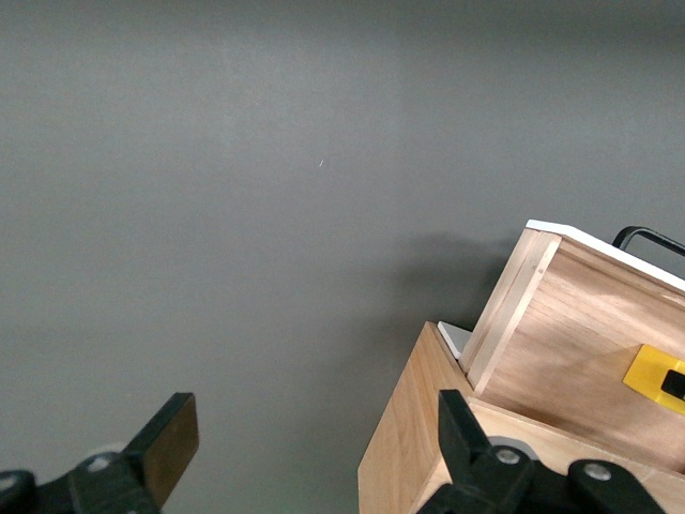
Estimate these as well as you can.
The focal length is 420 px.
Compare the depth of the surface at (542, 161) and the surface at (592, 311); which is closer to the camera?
the surface at (592, 311)
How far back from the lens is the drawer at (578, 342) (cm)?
approximately 45.3 cm
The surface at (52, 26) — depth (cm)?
approximately 49.5 cm
